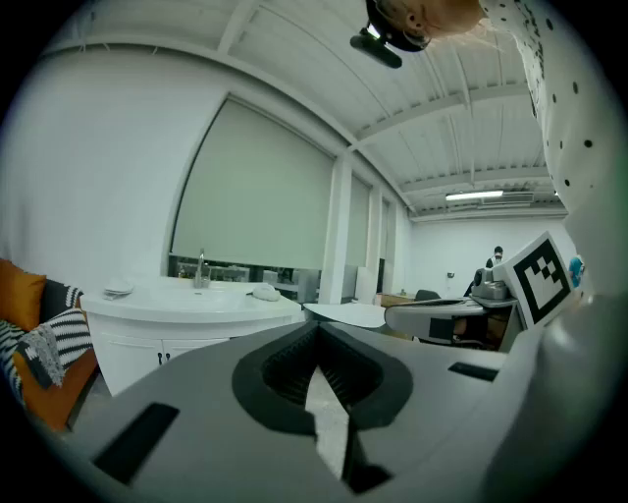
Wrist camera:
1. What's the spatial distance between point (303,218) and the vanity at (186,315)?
roughly 4.6 ft
